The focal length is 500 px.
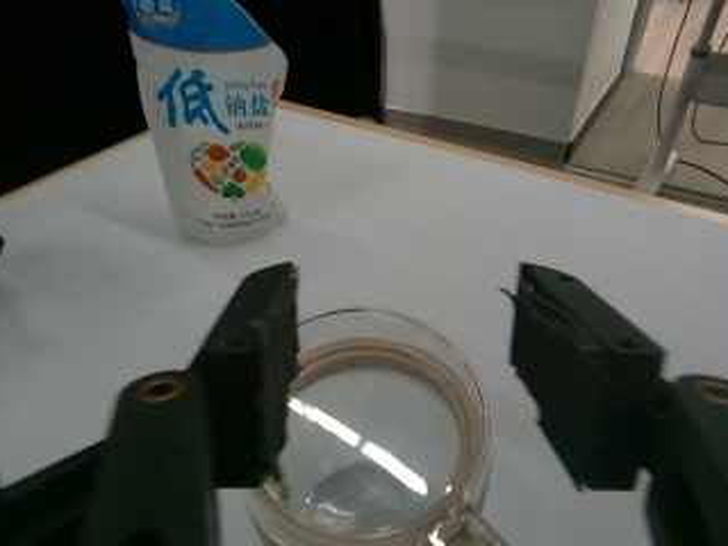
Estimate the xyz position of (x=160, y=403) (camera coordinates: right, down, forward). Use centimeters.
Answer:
(-2.6, 1.7, 6.4)

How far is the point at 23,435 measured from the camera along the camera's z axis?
26.6cm

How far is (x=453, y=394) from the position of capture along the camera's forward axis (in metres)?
0.17

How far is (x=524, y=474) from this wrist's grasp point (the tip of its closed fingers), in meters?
0.17

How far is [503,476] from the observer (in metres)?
0.24

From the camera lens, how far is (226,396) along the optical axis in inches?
2.92

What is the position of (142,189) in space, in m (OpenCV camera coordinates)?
(-0.205, -0.077, 0.456)

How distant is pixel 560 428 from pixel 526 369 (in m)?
0.01

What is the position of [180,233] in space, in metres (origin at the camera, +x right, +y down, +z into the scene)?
(-0.147, -0.032, 0.395)

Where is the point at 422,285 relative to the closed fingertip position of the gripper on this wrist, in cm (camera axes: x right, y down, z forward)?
(3.1, 0.2, 22.8)

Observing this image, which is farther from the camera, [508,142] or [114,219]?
[508,142]

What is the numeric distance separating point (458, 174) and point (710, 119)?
1981 millimetres

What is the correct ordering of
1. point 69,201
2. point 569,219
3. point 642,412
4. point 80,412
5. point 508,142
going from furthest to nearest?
point 508,142 → point 69,201 → point 569,219 → point 80,412 → point 642,412

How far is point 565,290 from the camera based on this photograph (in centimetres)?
8.7

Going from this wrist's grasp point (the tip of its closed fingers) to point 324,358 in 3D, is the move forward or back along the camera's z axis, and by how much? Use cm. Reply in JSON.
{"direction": "forward", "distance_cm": 6.7}

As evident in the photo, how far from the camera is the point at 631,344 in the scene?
72mm

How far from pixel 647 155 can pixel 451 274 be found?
168.2 centimetres

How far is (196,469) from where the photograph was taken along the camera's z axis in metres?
0.05

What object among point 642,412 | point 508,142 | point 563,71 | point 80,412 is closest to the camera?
point 642,412

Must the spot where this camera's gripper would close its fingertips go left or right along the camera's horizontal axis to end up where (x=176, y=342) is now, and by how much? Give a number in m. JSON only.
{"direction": "left", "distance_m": 0.128}

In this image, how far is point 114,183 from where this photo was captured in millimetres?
467

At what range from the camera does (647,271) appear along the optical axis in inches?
13.26

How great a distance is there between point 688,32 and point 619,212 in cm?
232.1

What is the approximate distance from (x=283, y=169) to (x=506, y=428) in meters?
0.32

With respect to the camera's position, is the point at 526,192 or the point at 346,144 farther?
the point at 346,144

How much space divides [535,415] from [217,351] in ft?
0.74

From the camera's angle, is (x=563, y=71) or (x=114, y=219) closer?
(x=114, y=219)
